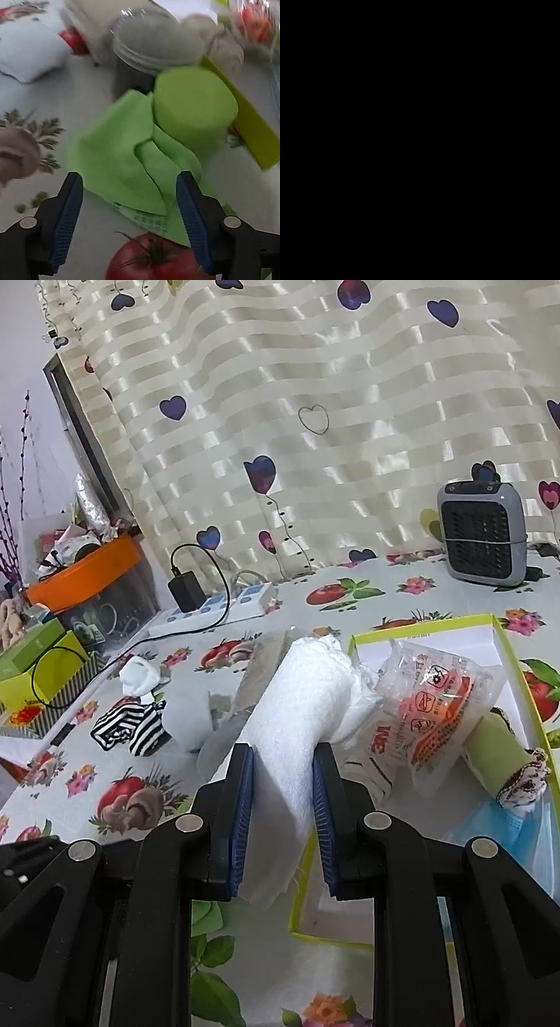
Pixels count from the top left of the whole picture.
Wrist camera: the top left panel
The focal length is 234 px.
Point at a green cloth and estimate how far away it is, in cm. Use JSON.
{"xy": [125, 152], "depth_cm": 13.6}
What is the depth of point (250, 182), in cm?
16.0
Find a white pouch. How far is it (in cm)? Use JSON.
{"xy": [30, 53], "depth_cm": 18.4}
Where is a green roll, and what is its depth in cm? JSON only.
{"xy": [195, 106], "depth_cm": 12.3}
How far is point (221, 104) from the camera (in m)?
0.126
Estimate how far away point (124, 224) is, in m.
0.135
